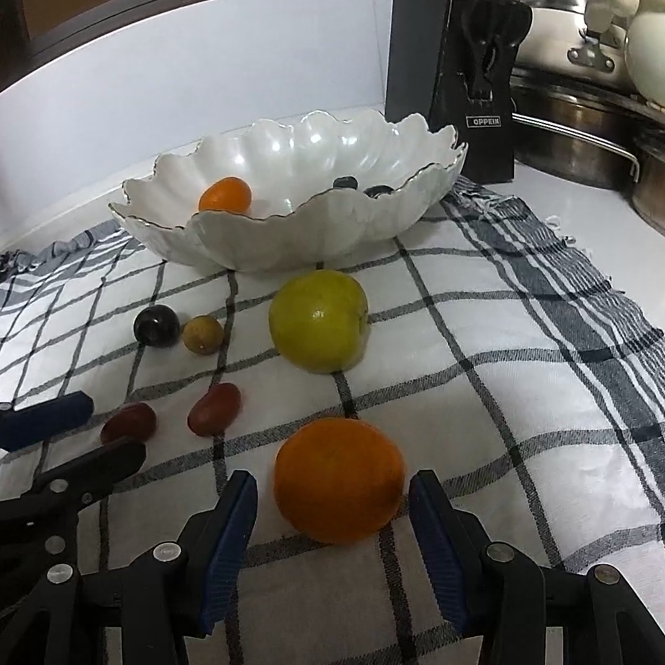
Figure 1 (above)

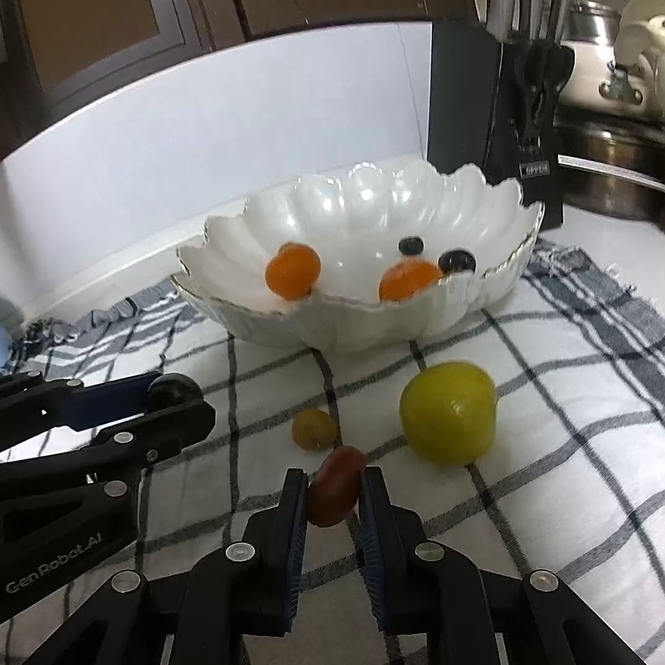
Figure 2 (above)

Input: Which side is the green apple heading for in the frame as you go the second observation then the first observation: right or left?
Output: Left
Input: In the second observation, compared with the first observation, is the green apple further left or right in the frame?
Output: Right
